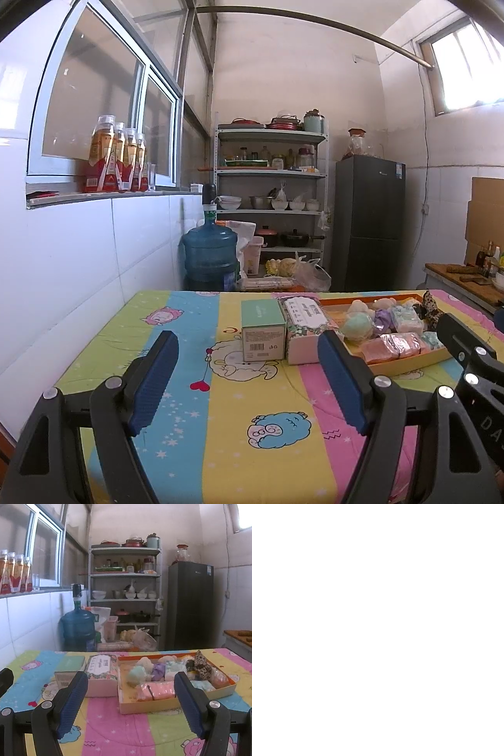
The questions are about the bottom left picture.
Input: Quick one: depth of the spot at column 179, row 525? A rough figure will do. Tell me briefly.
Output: 2.1 meters, roughly.
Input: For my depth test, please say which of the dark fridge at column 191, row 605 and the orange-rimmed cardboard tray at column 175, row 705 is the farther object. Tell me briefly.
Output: That would be the dark fridge.
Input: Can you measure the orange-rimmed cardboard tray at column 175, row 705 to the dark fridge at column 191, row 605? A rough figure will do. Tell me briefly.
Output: roughly 1.8 meters
